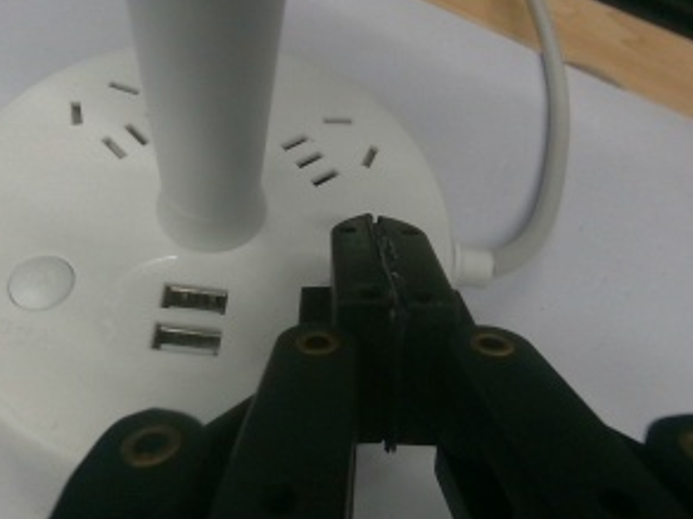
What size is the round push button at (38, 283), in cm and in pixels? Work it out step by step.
Actual size ≈ 1.2 cm
Edges: (8, 283), (72, 283)
Size in pixels = 72 - 8 = 64 px
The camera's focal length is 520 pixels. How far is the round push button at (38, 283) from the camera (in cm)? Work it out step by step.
Distance from the camera = focal length × actual size / size in pixels = 520 × 1.2 / 64 = 9.8 cm
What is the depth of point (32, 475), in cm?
11.1
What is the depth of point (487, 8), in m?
0.270
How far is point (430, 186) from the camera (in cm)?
13.3
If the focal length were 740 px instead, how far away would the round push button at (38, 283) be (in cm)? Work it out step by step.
Distance from the camera = focal length × actual size / size in pixels = 740 × 1.2 / 64 = 13.9 cm
